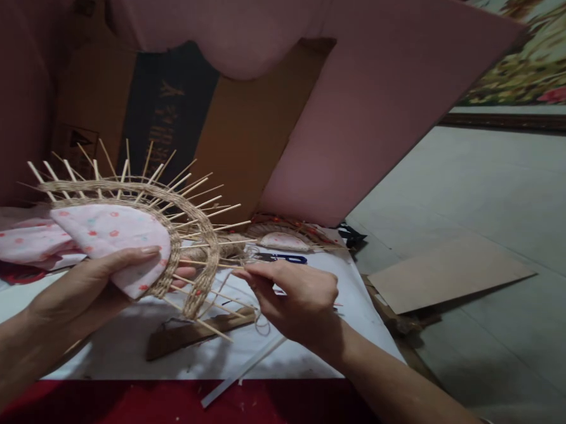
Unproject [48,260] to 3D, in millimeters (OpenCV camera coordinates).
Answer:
(-330, 96, 211)

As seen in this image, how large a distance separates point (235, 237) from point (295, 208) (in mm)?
280

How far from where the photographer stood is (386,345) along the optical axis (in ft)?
1.184

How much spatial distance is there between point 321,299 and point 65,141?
0.521 m

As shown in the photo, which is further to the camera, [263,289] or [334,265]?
[334,265]

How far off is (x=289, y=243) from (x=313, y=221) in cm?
19.7

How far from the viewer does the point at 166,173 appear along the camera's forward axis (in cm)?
34.9

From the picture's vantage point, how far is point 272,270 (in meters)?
0.184

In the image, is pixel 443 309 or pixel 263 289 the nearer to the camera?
pixel 263 289

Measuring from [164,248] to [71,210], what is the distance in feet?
0.362

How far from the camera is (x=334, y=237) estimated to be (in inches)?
25.08

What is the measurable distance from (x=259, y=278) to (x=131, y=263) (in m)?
0.124

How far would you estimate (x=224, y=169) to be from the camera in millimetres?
391

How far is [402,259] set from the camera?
4.860 ft

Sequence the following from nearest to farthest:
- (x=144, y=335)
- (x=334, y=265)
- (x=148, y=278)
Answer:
(x=148, y=278), (x=144, y=335), (x=334, y=265)

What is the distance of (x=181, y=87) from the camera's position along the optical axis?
1.002 feet

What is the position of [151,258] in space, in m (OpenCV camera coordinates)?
(-0.129, 0.063, 0.172)

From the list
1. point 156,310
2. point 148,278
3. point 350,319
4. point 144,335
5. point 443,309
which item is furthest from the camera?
point 443,309

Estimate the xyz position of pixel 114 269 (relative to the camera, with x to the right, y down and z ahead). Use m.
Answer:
(-0.145, 0.069, 0.144)

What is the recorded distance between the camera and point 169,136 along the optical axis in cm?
32.8

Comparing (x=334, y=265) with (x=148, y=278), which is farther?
(x=334, y=265)

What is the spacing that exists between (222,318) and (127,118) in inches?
18.34

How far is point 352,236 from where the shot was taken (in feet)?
5.664
